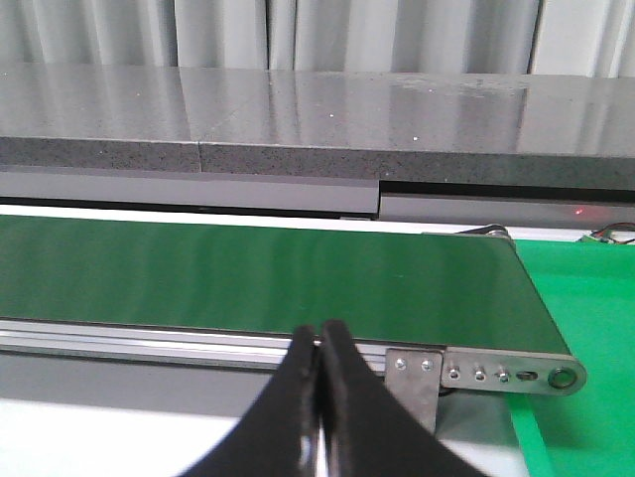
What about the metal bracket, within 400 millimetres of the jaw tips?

yes

